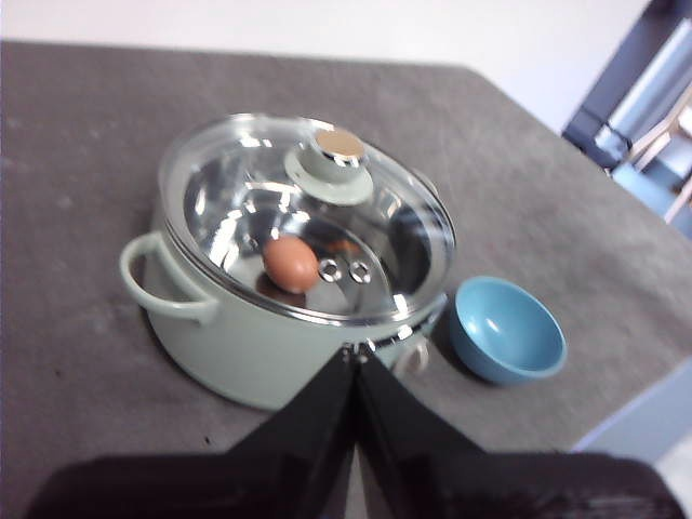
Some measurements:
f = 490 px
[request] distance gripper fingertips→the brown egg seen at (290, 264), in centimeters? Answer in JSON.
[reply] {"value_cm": 28.5}
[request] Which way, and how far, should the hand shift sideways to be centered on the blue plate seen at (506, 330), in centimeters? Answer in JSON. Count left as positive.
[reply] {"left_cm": -16.4}
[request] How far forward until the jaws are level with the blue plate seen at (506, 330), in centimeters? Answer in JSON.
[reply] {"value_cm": 35.4}
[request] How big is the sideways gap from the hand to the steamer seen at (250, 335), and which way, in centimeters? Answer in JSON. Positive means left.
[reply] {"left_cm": 6.8}
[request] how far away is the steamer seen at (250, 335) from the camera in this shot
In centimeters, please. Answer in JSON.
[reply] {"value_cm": 32.1}
